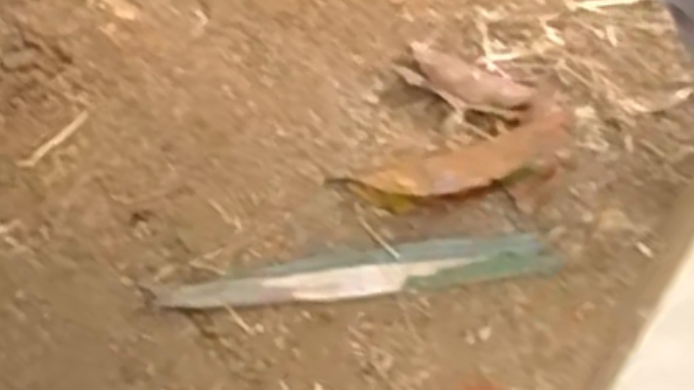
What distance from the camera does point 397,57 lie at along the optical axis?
1.924ft

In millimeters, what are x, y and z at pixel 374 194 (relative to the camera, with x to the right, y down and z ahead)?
(14, 0, 566)

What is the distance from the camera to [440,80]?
0.575 meters

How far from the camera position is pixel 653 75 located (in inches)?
23.14

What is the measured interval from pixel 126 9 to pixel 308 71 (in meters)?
0.101

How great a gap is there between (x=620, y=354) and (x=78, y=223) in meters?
0.363

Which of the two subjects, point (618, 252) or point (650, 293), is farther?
point (618, 252)

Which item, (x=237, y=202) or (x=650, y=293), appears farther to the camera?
(x=237, y=202)

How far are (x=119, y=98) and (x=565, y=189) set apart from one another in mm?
230

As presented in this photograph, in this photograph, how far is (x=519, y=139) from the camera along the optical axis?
551mm

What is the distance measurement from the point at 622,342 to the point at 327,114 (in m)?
0.347

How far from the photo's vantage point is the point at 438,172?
1.801 ft

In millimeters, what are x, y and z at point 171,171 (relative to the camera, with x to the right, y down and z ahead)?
(-89, -12, 571)

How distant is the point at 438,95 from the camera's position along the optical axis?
0.574m

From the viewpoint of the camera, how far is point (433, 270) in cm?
55.2

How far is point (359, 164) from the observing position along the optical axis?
573 mm

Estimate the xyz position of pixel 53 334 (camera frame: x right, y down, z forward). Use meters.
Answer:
(-0.140, 0.067, 0.543)

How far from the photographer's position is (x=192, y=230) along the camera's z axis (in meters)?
0.563

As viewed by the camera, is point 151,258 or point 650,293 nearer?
point 650,293

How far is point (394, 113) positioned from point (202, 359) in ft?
0.515

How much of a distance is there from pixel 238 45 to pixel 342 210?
4.14 inches
